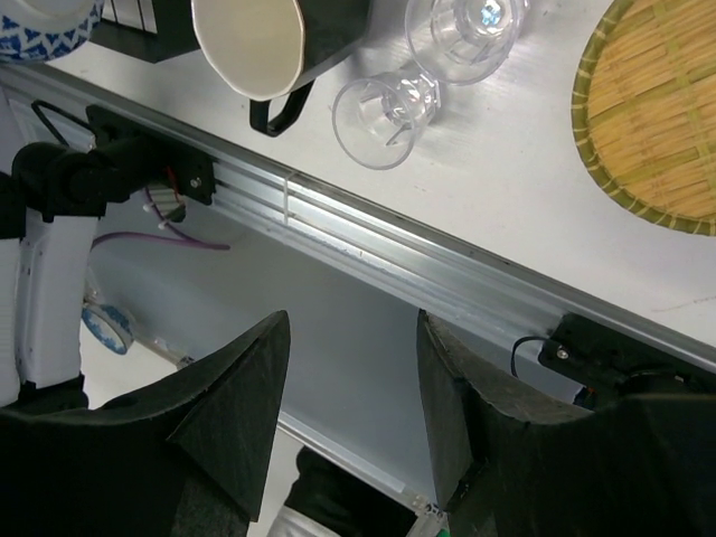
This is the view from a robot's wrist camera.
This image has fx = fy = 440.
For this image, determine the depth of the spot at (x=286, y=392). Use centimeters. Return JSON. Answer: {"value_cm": 75.3}
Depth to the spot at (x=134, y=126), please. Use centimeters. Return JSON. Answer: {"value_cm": 52.6}
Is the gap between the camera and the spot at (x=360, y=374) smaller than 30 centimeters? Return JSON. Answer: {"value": false}
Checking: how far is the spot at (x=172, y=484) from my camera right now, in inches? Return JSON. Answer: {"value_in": 2.5}
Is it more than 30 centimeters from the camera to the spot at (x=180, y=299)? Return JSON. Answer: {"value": true}
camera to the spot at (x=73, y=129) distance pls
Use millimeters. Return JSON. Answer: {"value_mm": 606}
